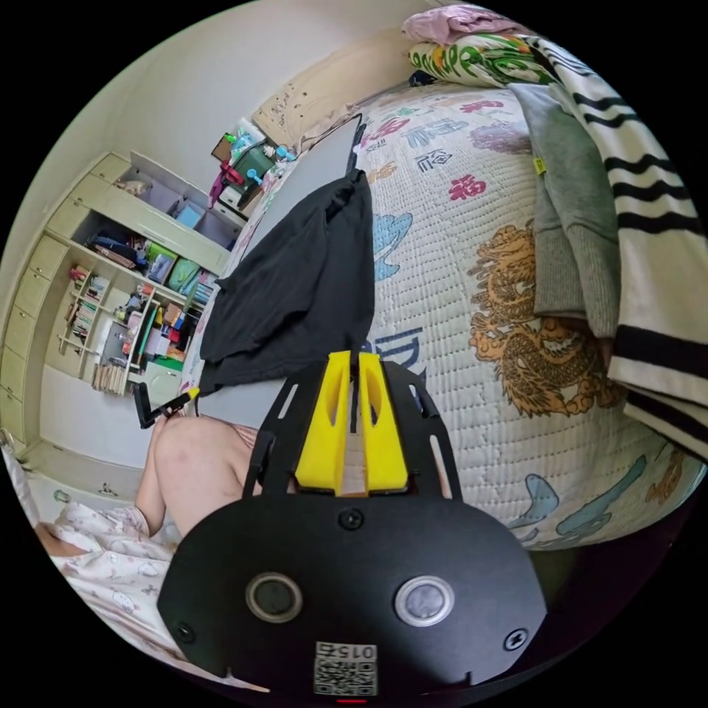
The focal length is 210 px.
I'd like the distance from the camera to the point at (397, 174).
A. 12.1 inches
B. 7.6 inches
A
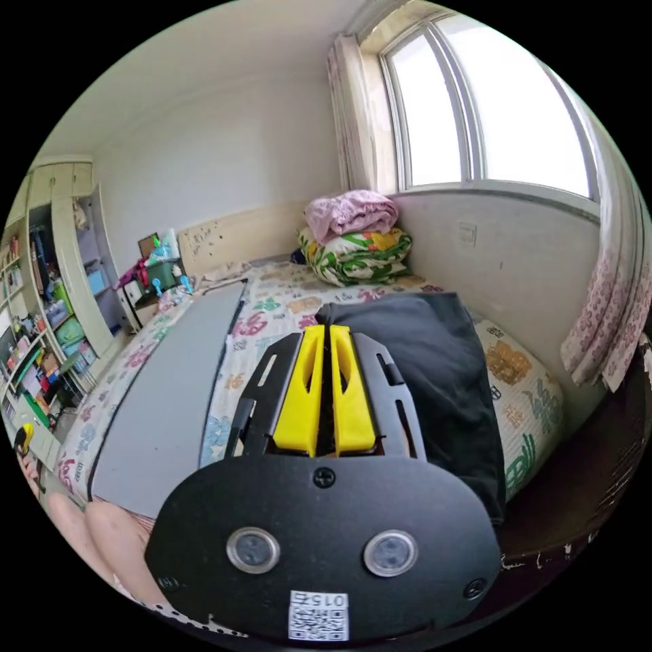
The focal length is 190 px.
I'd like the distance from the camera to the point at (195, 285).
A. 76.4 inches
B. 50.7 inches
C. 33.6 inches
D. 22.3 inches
A
